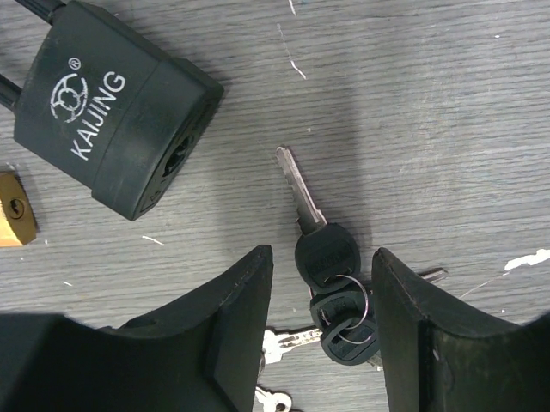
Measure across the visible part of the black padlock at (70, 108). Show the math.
Real span ≈ 5.2 cm
Endpoints: (40, 155), (125, 25)
Span in the image = √((125 - 40)² + (155 - 25)²) = 155 px
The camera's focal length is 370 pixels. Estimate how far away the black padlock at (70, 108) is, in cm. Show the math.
Distance = focal length × real span / span in the image = 370 × 5.2 / 155 = 12.4 cm
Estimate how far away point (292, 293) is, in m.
0.172
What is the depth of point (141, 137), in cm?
11.7
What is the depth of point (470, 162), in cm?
14.9
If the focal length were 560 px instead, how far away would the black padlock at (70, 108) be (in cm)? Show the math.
Distance = focal length × real span / span in the image = 560 × 5.2 / 155 = 18.8 cm
